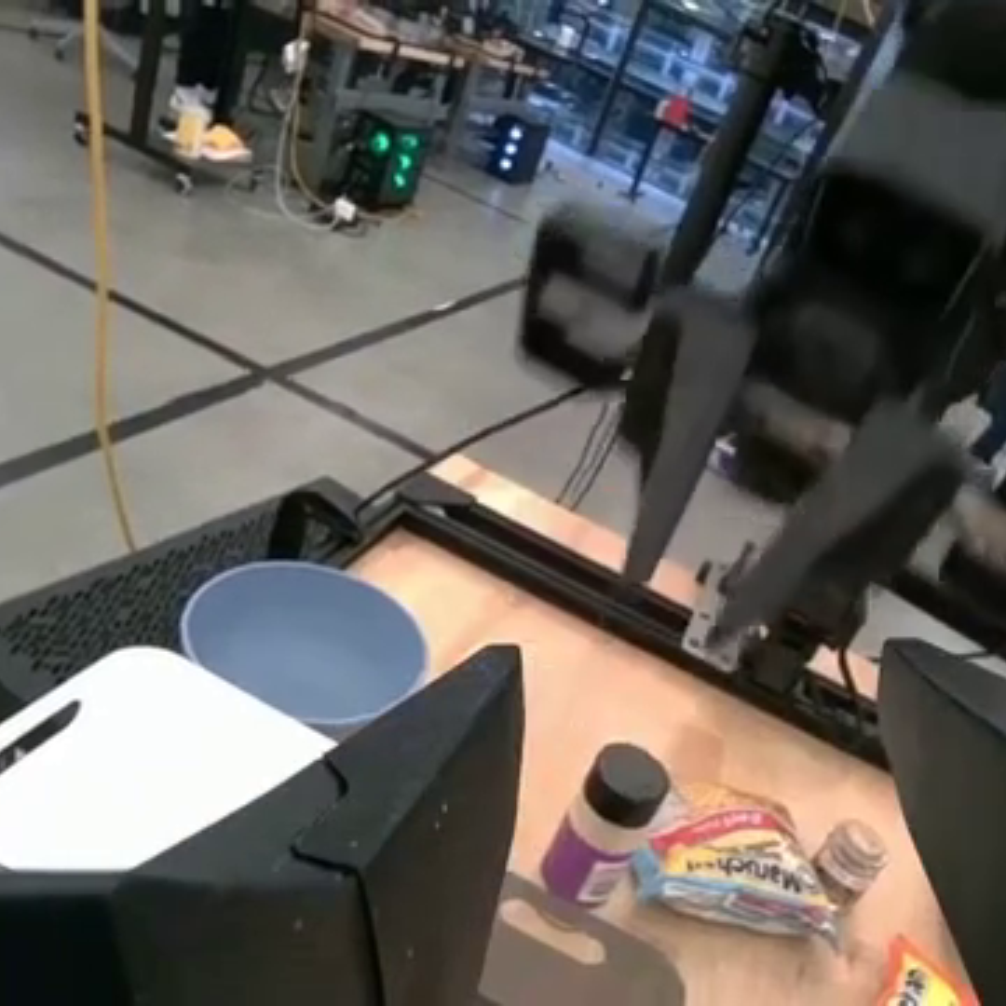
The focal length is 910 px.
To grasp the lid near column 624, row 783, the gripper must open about 4.3 centimeters.
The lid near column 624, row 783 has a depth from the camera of 49.4 centimeters.
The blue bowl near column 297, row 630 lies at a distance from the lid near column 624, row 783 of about 25.2 centimeters.
